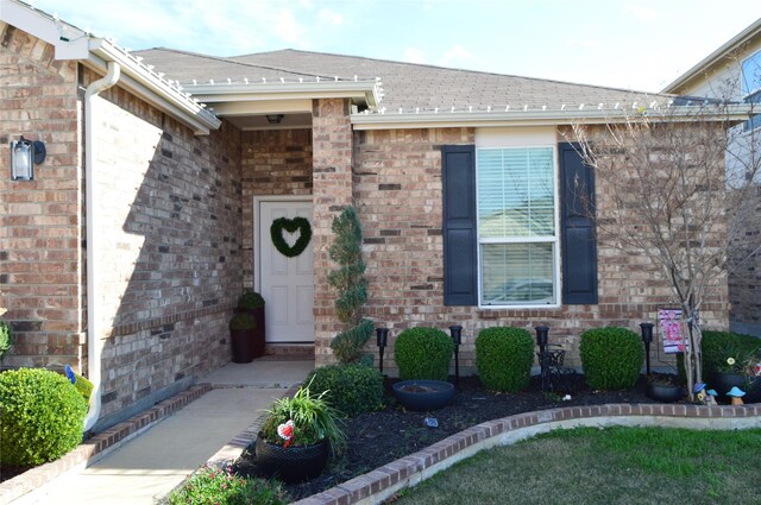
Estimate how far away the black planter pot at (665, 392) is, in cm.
505.1
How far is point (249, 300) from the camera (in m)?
7.523
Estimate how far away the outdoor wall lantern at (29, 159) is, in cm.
432.4
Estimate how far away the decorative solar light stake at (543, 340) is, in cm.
586.3
